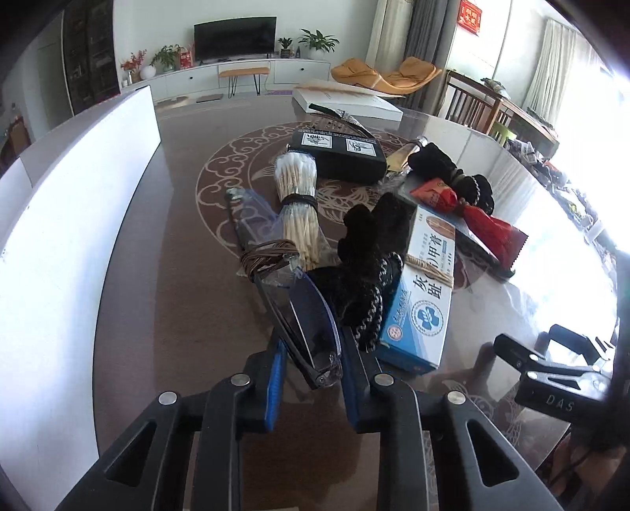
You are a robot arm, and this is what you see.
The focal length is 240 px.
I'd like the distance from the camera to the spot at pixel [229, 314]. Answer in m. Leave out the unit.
0.151
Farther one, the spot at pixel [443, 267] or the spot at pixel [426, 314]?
spot at pixel [443, 267]
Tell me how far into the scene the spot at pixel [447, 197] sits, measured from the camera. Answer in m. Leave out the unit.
0.198
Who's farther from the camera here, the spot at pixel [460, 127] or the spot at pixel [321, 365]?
spot at pixel [460, 127]
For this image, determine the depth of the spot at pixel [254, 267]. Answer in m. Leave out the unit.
0.123
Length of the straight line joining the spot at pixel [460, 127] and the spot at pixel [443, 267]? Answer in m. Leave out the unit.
0.677
